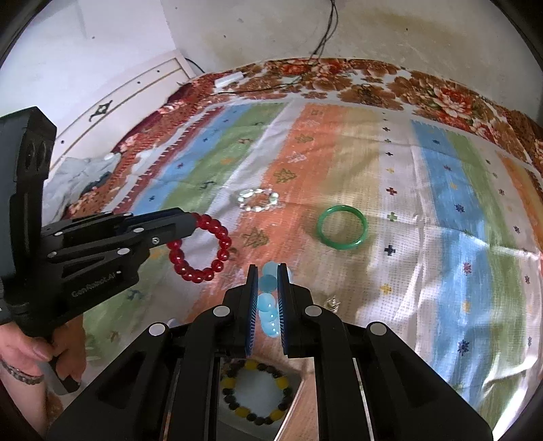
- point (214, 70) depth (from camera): 94 centimeters
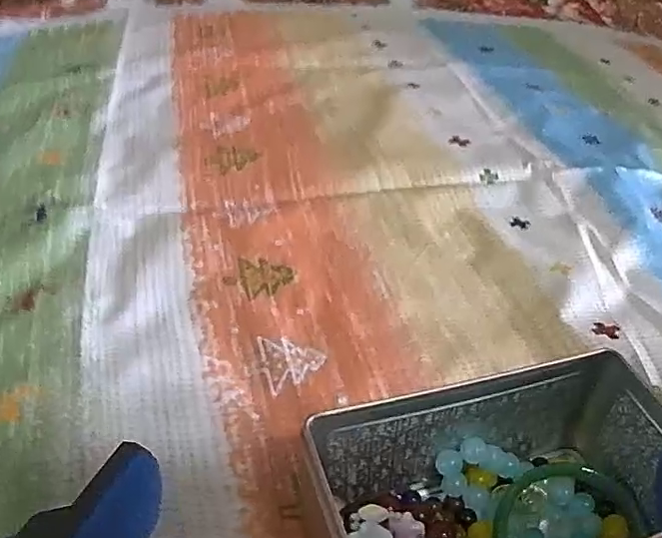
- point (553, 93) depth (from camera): 62 centimeters
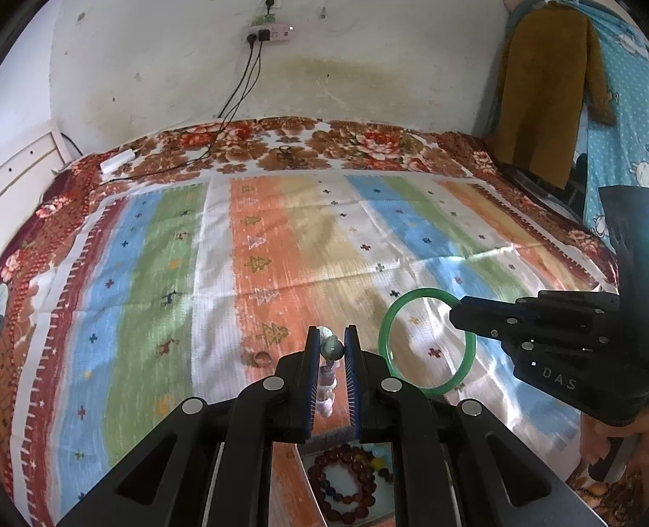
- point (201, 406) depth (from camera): 6 centimeters
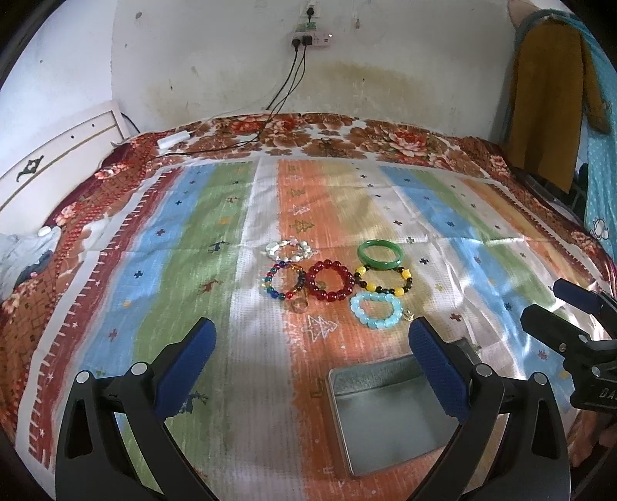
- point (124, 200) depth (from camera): 47 centimeters
